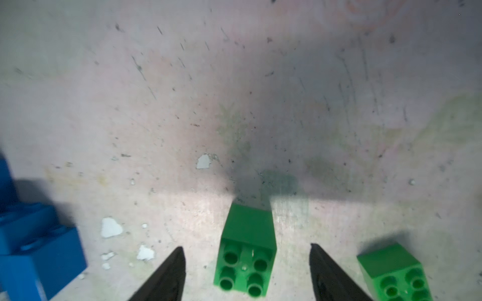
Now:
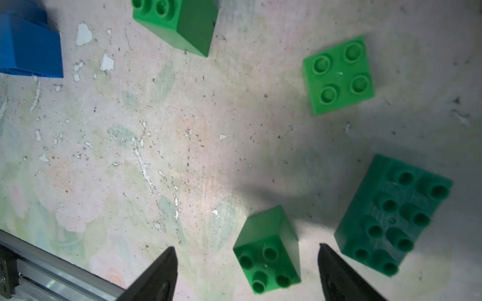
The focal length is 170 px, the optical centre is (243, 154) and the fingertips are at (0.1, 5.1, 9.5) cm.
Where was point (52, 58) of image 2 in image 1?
[75, 259]
